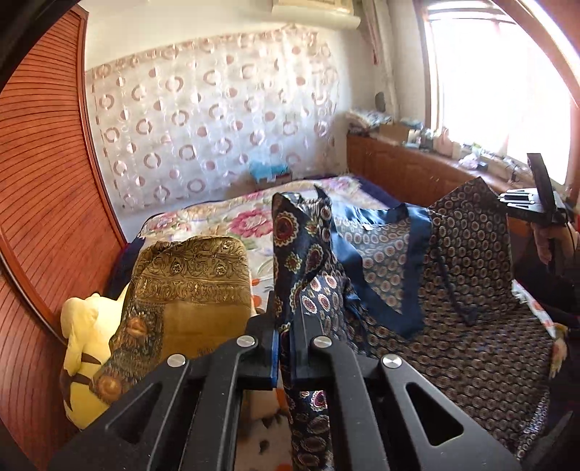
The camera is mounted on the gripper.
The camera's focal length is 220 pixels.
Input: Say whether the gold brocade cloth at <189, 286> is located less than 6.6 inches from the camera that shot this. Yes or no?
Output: No.
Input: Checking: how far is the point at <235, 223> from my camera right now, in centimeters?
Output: About 107.4 centimeters.
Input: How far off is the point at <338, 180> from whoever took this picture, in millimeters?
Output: About 1487 millimeters.
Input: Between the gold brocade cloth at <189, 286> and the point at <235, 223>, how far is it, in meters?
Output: About 0.824 meters.
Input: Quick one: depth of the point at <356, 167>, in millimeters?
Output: About 2060 millimeters.
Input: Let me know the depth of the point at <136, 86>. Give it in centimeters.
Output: About 112.8 centimeters.
